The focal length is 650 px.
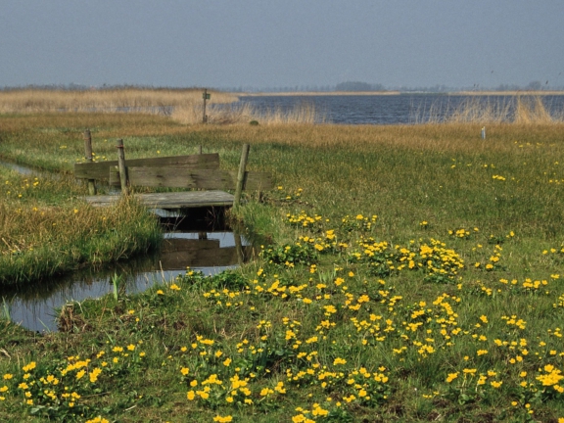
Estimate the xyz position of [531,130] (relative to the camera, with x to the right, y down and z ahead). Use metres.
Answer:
(10.71, -3.47, 28.41)

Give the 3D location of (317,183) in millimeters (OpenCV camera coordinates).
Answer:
(886, -693, 16264)

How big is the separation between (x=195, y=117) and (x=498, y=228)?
95.1 ft

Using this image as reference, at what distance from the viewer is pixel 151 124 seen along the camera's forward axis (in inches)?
1413

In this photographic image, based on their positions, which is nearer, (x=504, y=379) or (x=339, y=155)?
(x=504, y=379)

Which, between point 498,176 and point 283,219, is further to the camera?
point 498,176

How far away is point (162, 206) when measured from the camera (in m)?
13.5

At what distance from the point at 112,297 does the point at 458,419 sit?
4736 mm

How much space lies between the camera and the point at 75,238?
1097 cm

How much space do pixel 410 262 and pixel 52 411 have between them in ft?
17.6

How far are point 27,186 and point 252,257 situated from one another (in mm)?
6666

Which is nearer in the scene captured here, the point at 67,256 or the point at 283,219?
the point at 67,256

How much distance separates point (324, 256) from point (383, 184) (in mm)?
6062

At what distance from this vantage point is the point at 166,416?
5262 mm

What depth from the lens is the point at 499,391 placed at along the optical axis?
18.4 ft

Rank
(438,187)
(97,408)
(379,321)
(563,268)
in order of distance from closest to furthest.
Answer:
(97,408)
(379,321)
(563,268)
(438,187)

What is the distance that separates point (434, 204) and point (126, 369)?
9002 millimetres

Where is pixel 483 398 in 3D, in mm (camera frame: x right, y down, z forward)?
(1657, 1537, 5434)

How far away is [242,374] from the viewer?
592 centimetres

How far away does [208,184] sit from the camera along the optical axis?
13.9m

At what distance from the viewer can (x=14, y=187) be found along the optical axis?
1517 cm

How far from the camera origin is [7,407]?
206 inches

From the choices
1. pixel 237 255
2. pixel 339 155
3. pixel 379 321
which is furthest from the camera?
pixel 339 155
